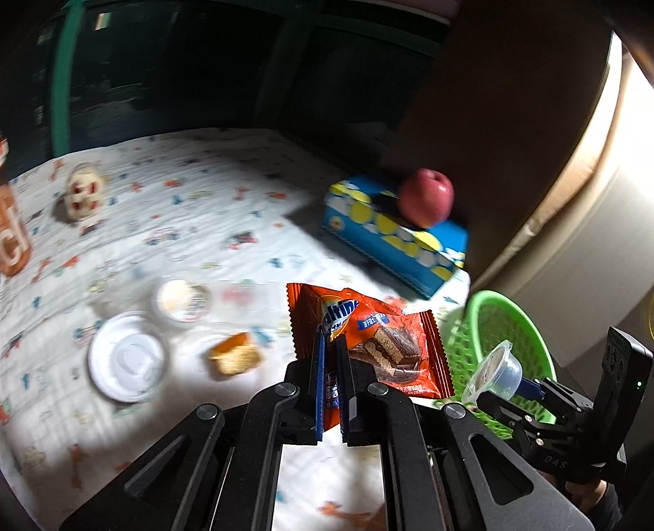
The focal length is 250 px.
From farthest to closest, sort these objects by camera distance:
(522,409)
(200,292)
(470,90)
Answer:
1. (470,90)
2. (200,292)
3. (522,409)

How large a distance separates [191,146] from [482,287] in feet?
3.660

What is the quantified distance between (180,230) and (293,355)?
0.243 meters

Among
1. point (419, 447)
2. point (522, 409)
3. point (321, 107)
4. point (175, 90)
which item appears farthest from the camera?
point (321, 107)

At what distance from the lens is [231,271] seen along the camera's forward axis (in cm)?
30.5

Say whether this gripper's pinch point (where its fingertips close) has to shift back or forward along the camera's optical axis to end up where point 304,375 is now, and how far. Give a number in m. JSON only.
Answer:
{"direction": "back", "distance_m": 0.045}

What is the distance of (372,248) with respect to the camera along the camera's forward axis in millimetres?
388

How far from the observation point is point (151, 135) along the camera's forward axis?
0.437 meters

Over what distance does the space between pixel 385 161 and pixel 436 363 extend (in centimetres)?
43.8

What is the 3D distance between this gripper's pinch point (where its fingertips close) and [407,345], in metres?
0.048

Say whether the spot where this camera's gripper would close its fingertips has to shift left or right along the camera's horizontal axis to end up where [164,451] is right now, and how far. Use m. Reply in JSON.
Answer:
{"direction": "left", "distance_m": 0.042}

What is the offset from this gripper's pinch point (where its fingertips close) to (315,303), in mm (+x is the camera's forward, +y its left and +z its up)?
(6, 6, 21)

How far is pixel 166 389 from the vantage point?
7.28 inches

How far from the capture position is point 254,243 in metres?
0.350

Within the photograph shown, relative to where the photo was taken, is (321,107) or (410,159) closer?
(410,159)

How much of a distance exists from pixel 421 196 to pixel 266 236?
0.756ft

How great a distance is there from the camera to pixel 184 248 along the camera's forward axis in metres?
0.301

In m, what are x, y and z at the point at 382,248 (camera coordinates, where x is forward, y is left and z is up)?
(0.375, -0.086, 0.045)

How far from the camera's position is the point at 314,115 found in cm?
63.3

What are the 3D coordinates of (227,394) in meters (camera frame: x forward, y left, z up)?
(0.207, 0.093, -0.110)

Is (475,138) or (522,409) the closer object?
(522,409)

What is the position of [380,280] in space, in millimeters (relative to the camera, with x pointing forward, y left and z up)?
(379, -83, -4)

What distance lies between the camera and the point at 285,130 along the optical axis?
0.706 m

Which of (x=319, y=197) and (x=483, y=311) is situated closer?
(x=483, y=311)

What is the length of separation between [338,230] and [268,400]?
0.358 m

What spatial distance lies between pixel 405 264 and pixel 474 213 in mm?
193

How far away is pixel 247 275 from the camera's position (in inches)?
12.16
